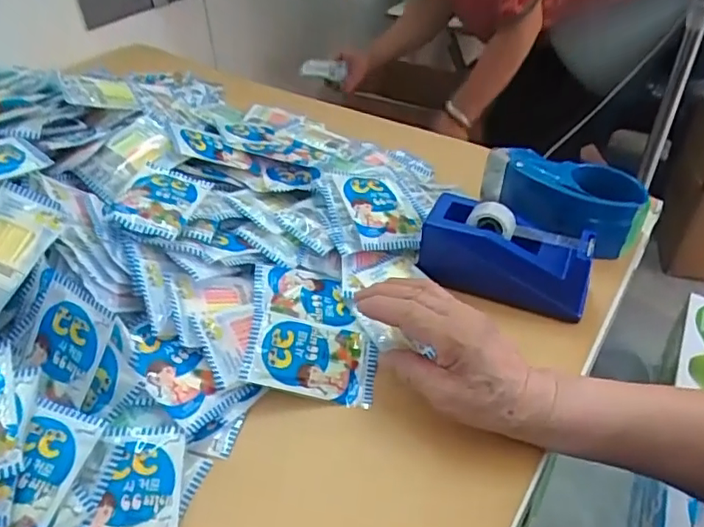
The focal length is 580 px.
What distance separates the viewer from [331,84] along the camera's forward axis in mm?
1282

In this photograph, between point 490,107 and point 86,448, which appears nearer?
point 86,448

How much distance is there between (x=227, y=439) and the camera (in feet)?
1.397

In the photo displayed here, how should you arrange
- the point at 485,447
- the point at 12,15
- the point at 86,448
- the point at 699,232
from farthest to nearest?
the point at 699,232 > the point at 12,15 > the point at 485,447 > the point at 86,448

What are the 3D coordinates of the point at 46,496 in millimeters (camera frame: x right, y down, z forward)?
(-188, 143, 360)

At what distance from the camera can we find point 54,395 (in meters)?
0.402

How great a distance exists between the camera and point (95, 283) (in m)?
0.433

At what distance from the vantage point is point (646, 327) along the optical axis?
1335 mm

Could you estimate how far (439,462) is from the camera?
41.7cm

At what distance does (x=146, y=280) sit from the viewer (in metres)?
0.456

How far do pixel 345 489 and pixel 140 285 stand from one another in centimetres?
21.8

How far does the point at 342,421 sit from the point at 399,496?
0.067 meters

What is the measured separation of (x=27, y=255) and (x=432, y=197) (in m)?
0.378

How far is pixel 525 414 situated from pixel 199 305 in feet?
0.847

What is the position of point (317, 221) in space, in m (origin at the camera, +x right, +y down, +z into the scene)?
(-0.032, -0.040, 0.550)

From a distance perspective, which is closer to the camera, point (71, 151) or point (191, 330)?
point (191, 330)

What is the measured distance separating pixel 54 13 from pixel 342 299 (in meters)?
0.842

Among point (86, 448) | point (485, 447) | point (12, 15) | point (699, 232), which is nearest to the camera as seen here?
point (86, 448)

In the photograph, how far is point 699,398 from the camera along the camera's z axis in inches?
16.03

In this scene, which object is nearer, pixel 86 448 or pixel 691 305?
pixel 86 448

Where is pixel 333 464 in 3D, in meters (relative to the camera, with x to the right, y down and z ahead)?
(-0.013, 0.143, 0.418)

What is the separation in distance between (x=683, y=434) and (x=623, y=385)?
4.7 centimetres

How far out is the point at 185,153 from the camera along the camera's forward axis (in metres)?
0.547
